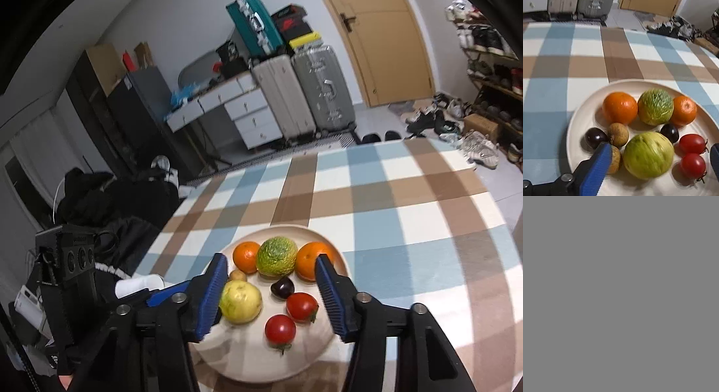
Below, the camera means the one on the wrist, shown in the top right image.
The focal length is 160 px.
Input: distance camera the green netted melon located at (655, 107)
Give it in inches. Number only.
Output: 8.0
Input: Which is farther away in this picture, the table located at (533, 94) or the yellow-green fruit located at (649, 155)?
Output: table
Input: How far into the scene is the surface at (619, 26), counting from the camera (inches)? Number only.
Output: 68.8
Input: distance from camera to the surface at (616, 2) (inches)? Number only.
Output: 87.6
Input: Now determine: the surface at (601, 93) or the surface at (707, 66), which is farther from the camera?
Output: surface at (707, 66)
Input: From the camera, how far is the surface at (638, 73) (inches)? Number only.
Output: 12.8
Input: Checking: how far is the surface at (649, 139) from my camera right now (inches)? Number only.
Output: 6.2
Input: The surface at (568, 184) — depth (inches)? Number only.
Output: 3.0
